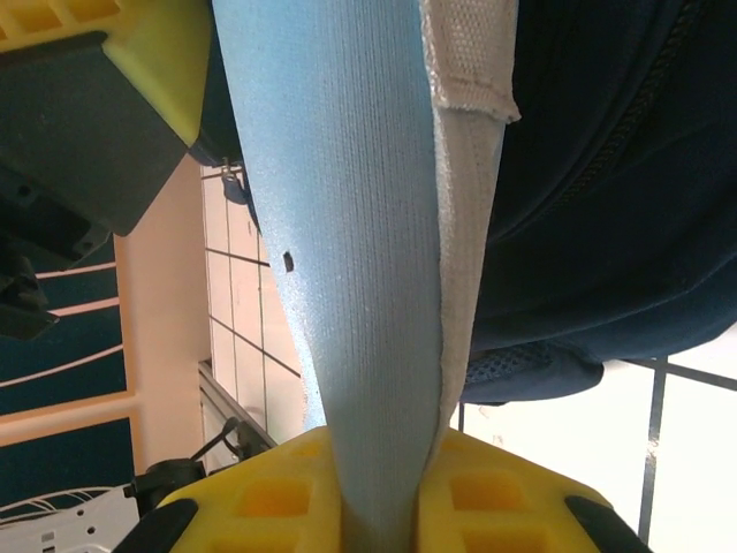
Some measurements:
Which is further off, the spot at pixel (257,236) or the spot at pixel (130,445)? spot at pixel (130,445)
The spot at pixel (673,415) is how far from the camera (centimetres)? 16.6
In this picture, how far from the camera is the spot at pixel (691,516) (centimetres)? 16.4
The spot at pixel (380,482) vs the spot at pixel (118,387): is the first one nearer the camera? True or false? true
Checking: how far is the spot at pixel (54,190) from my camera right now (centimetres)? 11.4
